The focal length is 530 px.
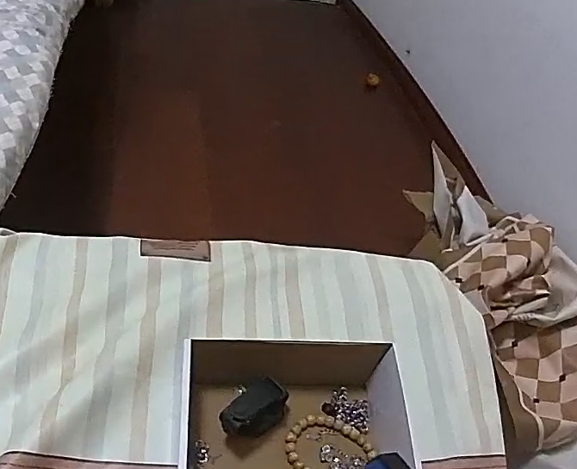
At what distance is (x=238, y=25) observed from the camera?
2029 mm

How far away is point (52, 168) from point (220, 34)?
3.201ft

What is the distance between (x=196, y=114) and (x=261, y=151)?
245 millimetres

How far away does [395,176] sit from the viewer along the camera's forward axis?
1488 millimetres

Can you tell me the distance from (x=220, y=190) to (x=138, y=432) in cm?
95.5

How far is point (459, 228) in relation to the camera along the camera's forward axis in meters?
1.05

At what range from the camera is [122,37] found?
72.28 inches

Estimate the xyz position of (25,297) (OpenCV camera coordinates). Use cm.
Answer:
(-25.5, 5.9, 46.7)

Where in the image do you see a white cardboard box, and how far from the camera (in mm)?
(393, 401), 415 mm

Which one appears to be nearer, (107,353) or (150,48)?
(107,353)

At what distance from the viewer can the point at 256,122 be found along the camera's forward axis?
5.080ft

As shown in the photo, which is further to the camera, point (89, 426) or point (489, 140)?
point (489, 140)

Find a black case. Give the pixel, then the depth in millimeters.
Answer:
[253, 404], 387 millimeters

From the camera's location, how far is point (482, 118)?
1.39 m

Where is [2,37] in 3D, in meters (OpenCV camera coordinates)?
(-0.480, -0.370, 0.796)

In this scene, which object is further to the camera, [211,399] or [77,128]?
[77,128]

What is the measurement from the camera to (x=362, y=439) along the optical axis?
43.4 centimetres

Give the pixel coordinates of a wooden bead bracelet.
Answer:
(319, 451)

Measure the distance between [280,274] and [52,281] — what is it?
233mm

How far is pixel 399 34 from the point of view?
184.7cm
